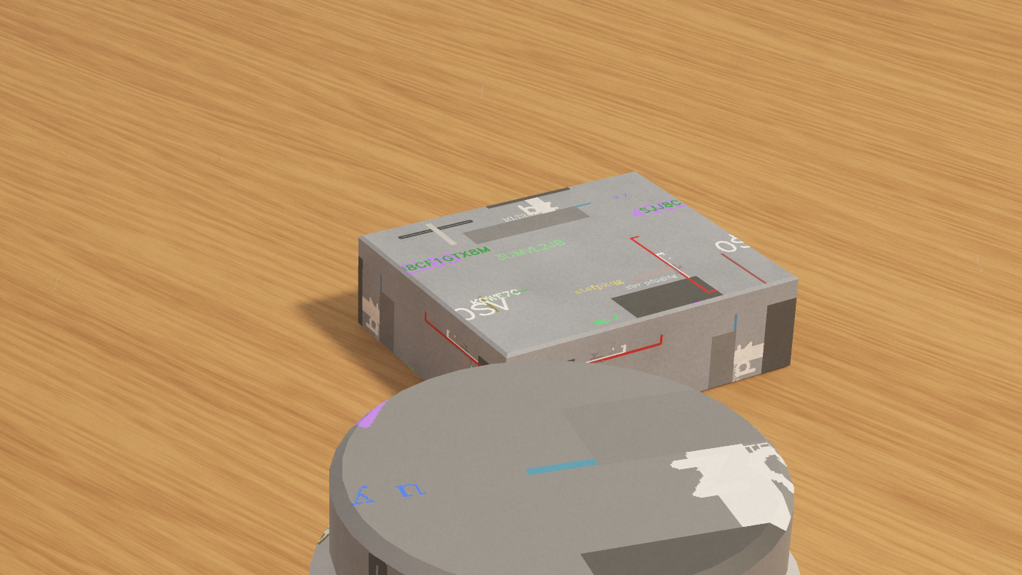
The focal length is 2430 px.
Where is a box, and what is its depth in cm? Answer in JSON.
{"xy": [579, 287], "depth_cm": 61.6}
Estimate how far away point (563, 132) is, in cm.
77.0
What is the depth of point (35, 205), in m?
0.71
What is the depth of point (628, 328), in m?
0.60
